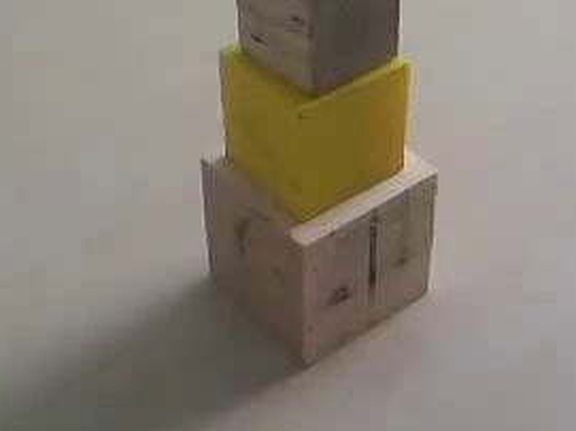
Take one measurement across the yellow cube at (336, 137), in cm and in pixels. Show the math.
Physical span ≈ 8.0 cm
Edge pixels: (226, 129), (404, 143)
Apparent span = √((404 - 226)² + (143 - 129)²) = 179 px
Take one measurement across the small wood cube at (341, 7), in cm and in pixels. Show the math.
Physical span ≈ 6.6 cm
Edge pixels: (239, 7), (398, 7)
Apparent span = 398 - 239 = 159 px
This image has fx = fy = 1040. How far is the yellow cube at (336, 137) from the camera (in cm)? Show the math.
Depth = focal length · physical span / apparent span = 1040 · 8.0 / 179 = 46.5 cm
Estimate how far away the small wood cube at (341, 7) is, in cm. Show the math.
Depth = focal length · physical span / apparent span = 1040 · 6.6 / 159 = 43.2 cm
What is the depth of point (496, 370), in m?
0.482
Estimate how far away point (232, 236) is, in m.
0.493
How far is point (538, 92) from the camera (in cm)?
66.3
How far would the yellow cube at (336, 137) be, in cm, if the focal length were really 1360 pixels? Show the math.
Depth = focal length · physical span / apparent span = 1360 · 8.0 / 179 = 60.8 cm
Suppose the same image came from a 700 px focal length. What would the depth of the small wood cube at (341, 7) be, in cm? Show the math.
Depth = focal length · physical span / apparent span = 700 · 6.6 / 159 = 29.1 cm
